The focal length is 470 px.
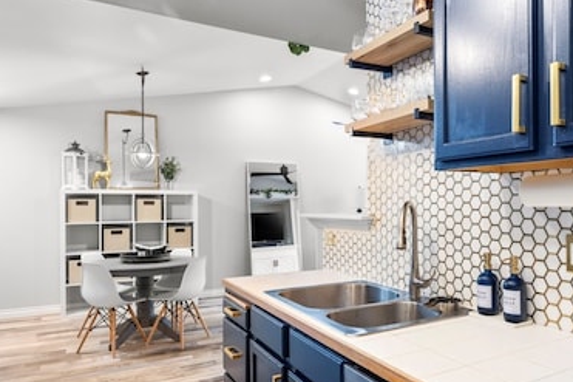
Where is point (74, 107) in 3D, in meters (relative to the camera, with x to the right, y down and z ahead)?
(-2.56, -1.03, 6.44)

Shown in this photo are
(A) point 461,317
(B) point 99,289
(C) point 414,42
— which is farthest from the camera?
(B) point 99,289

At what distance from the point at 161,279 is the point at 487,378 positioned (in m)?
4.73

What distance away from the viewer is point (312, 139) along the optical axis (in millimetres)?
7585

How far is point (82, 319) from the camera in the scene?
5.81 meters

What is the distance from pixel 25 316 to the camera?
6078 mm

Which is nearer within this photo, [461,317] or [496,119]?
[496,119]

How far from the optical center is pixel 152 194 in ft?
21.1

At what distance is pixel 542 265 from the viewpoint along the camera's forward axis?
56.4 inches

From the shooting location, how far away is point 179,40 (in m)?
4.67

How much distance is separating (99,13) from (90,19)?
0.14 metres

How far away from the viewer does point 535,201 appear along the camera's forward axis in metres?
1.36

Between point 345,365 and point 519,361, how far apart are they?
50 centimetres

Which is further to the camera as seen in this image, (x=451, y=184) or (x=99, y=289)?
(x=99, y=289)

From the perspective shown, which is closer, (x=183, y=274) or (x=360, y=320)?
(x=360, y=320)

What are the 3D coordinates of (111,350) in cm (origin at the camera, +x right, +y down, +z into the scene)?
(-148, 139, 441)

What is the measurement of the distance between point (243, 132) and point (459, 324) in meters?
5.96

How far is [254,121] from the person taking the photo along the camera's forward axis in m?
7.28

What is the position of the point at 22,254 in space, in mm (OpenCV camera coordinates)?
(-3040, 757, 6174)

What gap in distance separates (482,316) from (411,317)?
1.14 feet

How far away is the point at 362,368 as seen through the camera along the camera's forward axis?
4.32 feet

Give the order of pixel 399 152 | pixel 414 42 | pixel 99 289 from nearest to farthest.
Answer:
pixel 414 42 < pixel 399 152 < pixel 99 289

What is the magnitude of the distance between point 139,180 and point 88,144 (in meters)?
0.73
